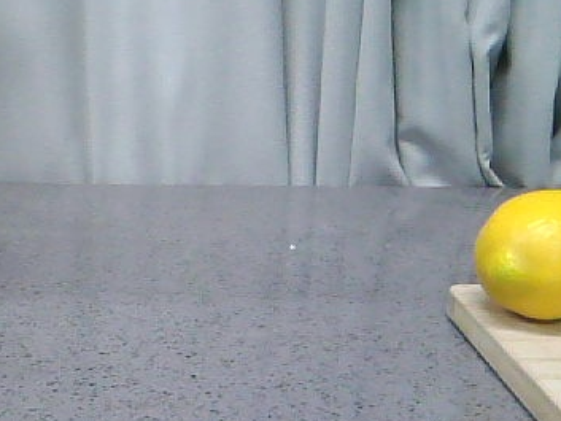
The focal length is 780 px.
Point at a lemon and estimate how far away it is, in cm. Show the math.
Location: (552, 247)
Edges: (552, 189), (552, 318)
Size in the image = 318 - 189 = 129 px
Actual size ≈ 6.5 cm
Depth = focal length · actual size / size in the image = 780 · 6.5 / 129 = 39.3 cm
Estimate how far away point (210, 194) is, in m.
0.729
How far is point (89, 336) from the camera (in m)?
0.425
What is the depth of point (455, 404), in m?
0.354
